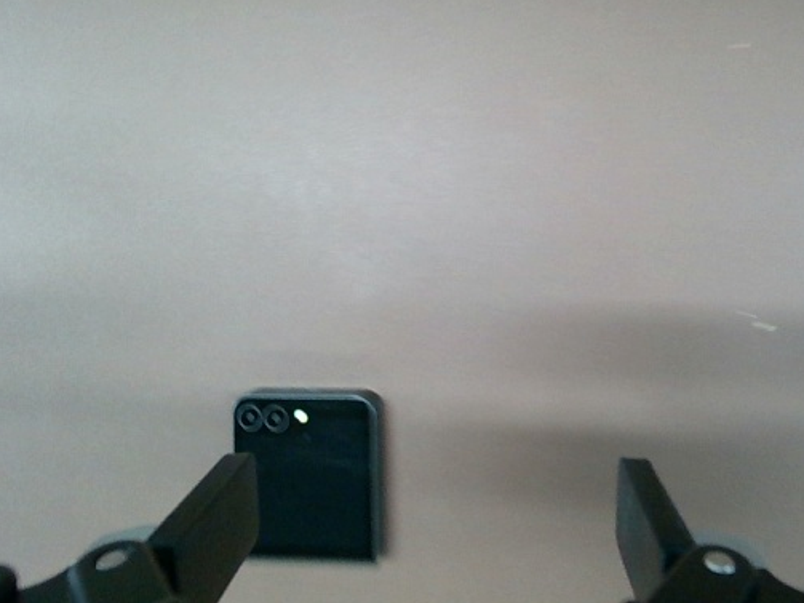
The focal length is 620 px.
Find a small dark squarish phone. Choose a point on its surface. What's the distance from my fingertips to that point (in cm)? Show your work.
Where the fingertips would meet: at (442, 474), depth ≈ 16.4 cm
Small dark squarish phone: at (314, 442), depth ≈ 31.1 cm
Forward = object depth - fingertip depth = 31.1 - 16.4 = 14.7 cm
Right of the fingertips ≈ -7.5 cm
Down from the fingertips ≈ 3.8 cm
Distance = √(forward² + right² + down²) = √(14.7² + (-7.5)² + 3.8²) = 16.9 cm
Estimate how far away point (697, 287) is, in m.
0.297
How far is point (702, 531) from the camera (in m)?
0.297
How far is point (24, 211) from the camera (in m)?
0.333
